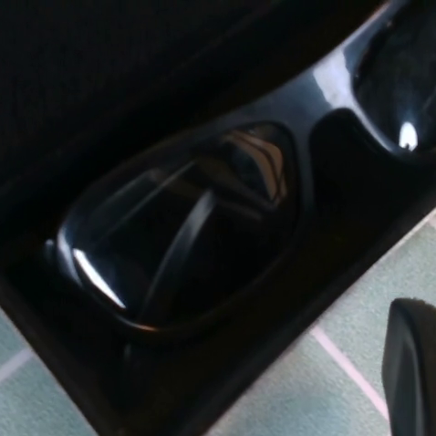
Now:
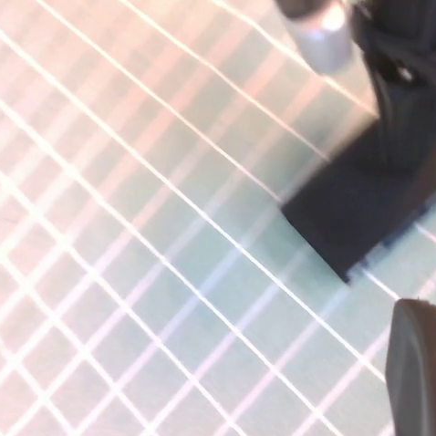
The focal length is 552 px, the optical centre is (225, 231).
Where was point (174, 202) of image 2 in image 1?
out of view
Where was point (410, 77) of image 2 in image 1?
out of view
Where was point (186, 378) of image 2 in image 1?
out of view
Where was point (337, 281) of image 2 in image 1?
out of view
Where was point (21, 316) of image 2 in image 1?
out of view
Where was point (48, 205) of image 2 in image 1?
out of view
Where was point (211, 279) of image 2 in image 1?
out of view
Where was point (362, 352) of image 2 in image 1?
out of view
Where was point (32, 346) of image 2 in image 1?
out of view
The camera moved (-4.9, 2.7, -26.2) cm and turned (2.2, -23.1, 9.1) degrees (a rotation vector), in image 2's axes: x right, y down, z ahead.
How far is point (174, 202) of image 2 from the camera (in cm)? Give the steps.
In image 1: out of view, so can't triangulate
Depth ~ 43.9 cm
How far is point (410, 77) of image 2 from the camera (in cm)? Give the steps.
In image 1: out of view, so can't triangulate
Depth ~ 29.4 cm
